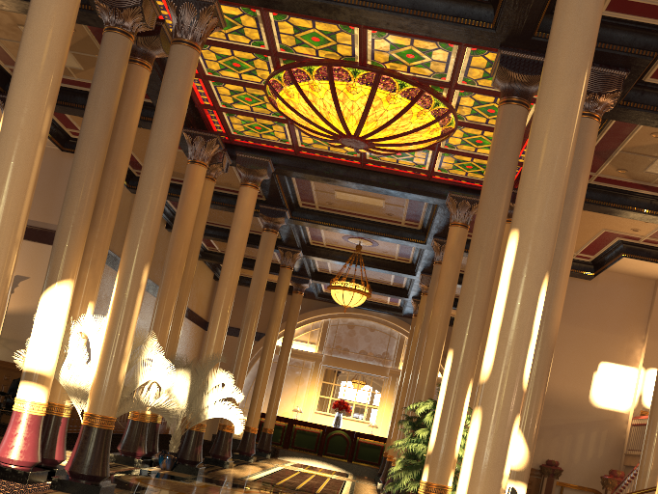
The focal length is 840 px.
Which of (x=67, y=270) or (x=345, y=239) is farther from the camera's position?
(x=345, y=239)

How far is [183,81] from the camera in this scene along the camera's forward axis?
1025 centimetres

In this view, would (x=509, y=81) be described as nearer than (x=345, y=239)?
Yes

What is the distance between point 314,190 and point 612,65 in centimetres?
919

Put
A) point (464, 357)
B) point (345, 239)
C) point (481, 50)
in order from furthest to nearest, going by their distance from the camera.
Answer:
point (345, 239), point (481, 50), point (464, 357)

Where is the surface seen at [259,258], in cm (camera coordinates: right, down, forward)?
(-156, 27, 1901)

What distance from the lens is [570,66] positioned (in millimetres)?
6389

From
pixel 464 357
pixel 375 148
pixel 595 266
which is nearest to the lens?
pixel 464 357

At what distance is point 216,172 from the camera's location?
15.9 m

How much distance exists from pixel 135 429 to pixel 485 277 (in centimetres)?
729

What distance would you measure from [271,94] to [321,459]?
16.3 m

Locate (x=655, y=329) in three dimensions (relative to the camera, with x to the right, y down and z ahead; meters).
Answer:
(7.75, 1.94, 19.71)

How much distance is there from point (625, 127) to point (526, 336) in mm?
7053

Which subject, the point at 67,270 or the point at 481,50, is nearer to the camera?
the point at 67,270

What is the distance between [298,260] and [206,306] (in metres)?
7.69

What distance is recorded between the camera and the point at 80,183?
9.99 m

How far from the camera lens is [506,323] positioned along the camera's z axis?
6.01 meters

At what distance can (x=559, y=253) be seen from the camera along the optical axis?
31.3ft

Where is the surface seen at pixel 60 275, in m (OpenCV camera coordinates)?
(-3.09, 0.34, 9.76)

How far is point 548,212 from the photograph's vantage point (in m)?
6.16

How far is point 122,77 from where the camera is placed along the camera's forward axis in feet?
34.1

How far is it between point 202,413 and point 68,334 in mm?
4807

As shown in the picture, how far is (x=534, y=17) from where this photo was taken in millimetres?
9228
